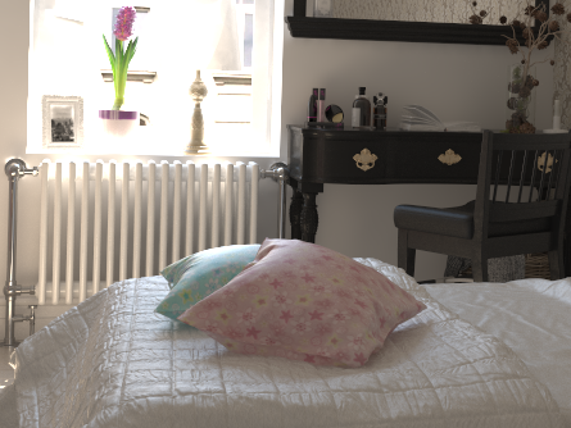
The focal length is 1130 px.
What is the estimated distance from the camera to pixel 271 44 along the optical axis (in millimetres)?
4631

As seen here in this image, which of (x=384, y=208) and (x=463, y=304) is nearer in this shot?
(x=463, y=304)

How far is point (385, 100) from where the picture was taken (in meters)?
4.38

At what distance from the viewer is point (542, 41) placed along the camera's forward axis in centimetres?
417

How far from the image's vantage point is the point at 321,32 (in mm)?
4355

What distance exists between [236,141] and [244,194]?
0.44 meters

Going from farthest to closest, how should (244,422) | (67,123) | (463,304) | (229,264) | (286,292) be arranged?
(67,123) → (463,304) → (229,264) → (286,292) → (244,422)

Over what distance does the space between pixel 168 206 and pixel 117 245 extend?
24 centimetres

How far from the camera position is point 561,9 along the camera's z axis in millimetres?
4026

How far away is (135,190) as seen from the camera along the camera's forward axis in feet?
13.8

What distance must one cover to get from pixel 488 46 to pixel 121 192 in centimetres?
156

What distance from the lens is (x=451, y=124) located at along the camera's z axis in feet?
14.0

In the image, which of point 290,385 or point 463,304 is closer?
point 290,385

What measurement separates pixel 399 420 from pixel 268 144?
119 inches

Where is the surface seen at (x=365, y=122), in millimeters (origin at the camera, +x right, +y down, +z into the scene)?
(300, -346, 4248)

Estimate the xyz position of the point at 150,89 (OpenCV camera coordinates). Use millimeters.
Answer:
(-540, -505, 4561)

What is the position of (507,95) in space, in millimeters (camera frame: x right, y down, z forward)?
(855, -456, 4302)

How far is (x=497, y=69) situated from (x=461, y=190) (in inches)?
20.1

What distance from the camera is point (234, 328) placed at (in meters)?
2.05

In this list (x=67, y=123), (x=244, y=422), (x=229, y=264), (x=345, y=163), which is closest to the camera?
(x=244, y=422)

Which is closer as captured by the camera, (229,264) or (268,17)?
(229,264)

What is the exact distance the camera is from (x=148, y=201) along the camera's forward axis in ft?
13.8

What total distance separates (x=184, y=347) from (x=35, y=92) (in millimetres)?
2650
